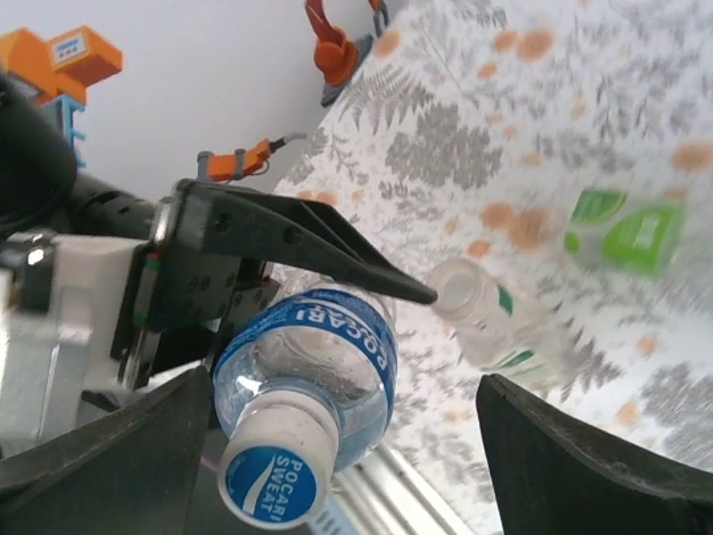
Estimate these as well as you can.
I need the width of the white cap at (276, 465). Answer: 28 mm
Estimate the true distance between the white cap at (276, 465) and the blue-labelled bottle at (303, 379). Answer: 38 mm
